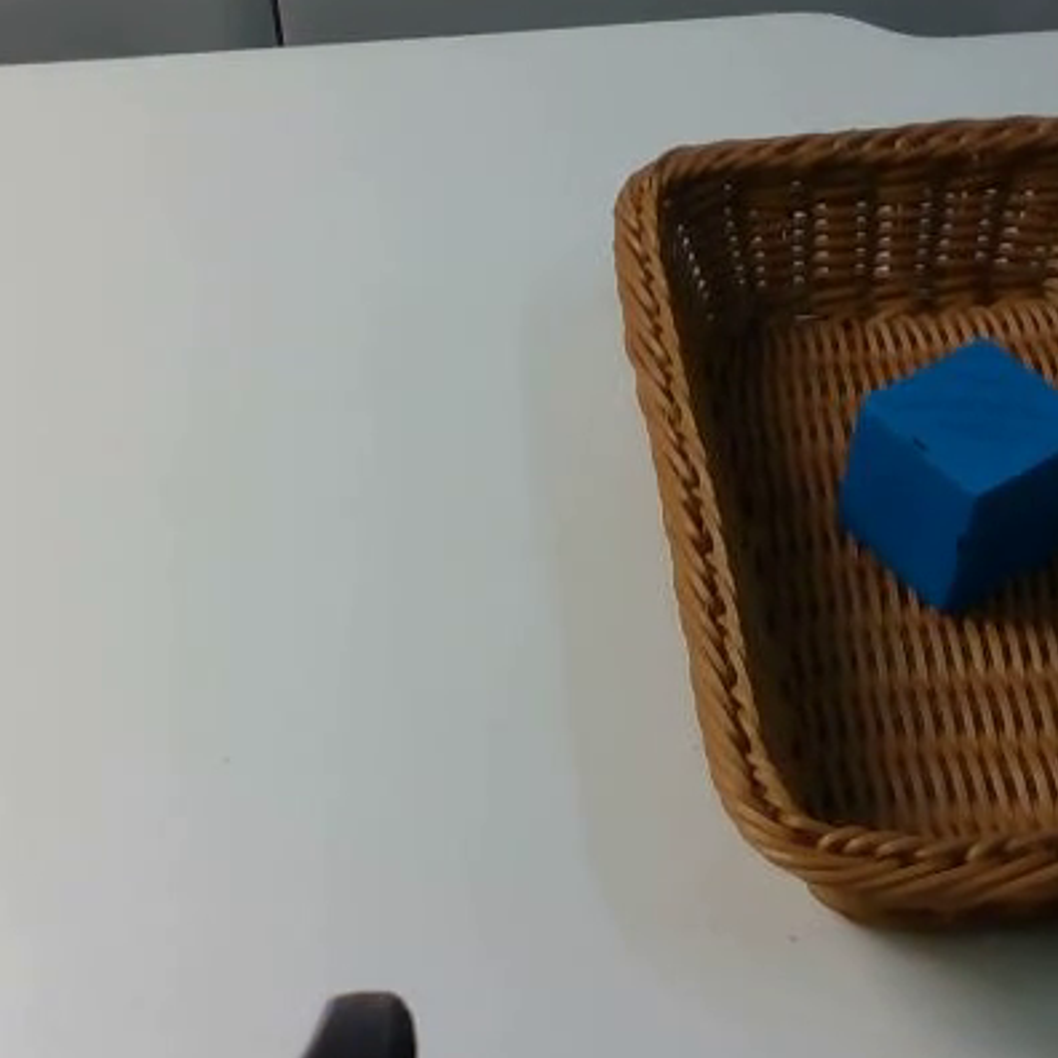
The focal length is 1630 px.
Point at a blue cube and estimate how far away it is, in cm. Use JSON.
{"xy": [965, 471], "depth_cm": 47.1}
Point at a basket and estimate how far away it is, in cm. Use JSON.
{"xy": [722, 685], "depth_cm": 42.8}
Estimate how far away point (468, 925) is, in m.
0.457
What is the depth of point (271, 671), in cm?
52.2
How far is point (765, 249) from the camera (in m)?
0.590
